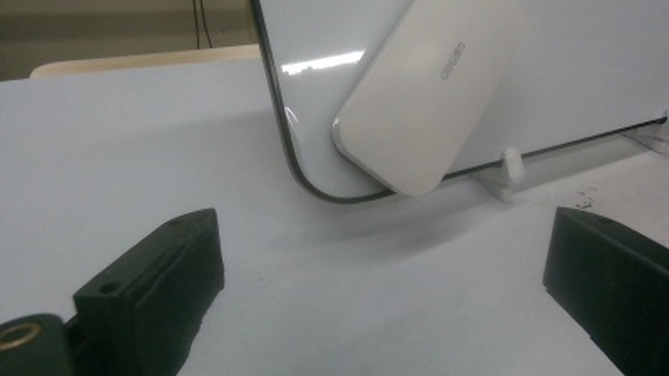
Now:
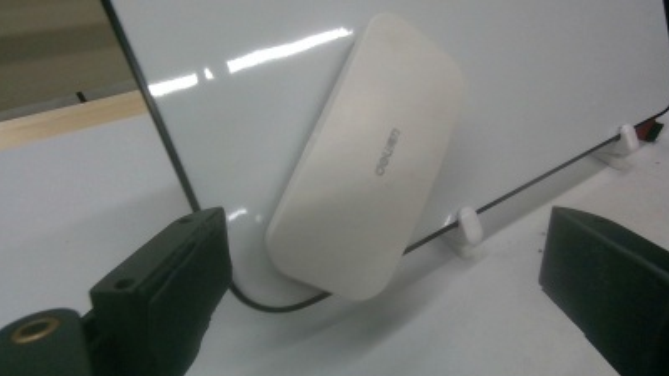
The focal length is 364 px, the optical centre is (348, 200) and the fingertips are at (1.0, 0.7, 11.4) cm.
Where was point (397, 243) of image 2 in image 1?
[450, 146]
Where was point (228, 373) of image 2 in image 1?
[276, 256]
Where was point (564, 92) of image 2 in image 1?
[615, 63]
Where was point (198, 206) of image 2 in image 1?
[281, 100]
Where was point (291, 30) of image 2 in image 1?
out of view
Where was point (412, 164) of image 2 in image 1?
[472, 77]
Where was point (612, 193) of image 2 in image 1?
[654, 173]
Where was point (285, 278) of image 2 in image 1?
[344, 164]
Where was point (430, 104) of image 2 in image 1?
[492, 34]
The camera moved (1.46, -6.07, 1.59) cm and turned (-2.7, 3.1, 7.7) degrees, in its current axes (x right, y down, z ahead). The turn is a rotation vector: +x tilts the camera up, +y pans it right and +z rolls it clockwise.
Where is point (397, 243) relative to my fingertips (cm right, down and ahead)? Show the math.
Match in image 1: (450, 146)
Lens distortion: small
With the camera's turn undone = (450, 146) rotated by (2.7, -3.1, -7.7) degrees = (421, 117)
Disparity in y = 117 − 243 = -126 px
Pixels from centre = 117 − 200 = -83 px
Depth = (focal length × move down − pixels from centre × move ahead) ÷ disparity = (364 × (-6.07) − (-83) × 1.59) ÷ (-126) = (-2209.48 − (-131.97)) ÷ (-126) = -2077.51 ÷ (-126) = 16.5 cm
Right of the camera = (x − centre x) × depth ÷ focal length = (397 − 348) × 16.5 ÷ 364 = 2.2 cm
Down from the camera = (y − centre y) × depth ÷ focal length = (243 − 200) × 16.5 ÷ 364 = 1.9 cm
From the fingertips = (right, down, depth) − fingertips = (2.2, 1.9, 16.5) − (1.0, 0.7, 11.4) = (1.2, 1.2, 5.1) cm
If I closed now, would that point be between the fingertips? no
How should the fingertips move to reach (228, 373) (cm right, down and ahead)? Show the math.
Match in image 1: (276, 256)
Lens distortion: small
With the camera's turn undone = (276, 256) rotated by (2.7, -3.1, -7.7) degrees = (263, 250)
Disparity in y = 250 − 373 = -123 px
Pixels from centre = 250 − 200 = 50 px
Depth = (focal length × move down − pixels from centre × move ahead) ÷ disparity = (364 × (-6.07) − 50 × 1.59) ÷ (-123) = (-2209.48 − 79.5) ÷ (-123) = -2288.98 ÷ (-123) = 18.6 cm
Right of the camera = (x − centre x) × depth ÷ focal length = (228 − 348) × 18.6 ÷ 364 = -6.1 cm
Down from the camera = (y − centre y) × depth ÷ focal length = (373 − 200) × 18.6 ÷ 364 = 8.8 cm
From the fingertips = (right, down, depth) − fingertips = (-6.1, 8.8, 18.6) − (1.0, 0.7, 11.4) = (-7.1, 8.1, 7.2) cm
If I closed now, would that point be between the fingertips? no
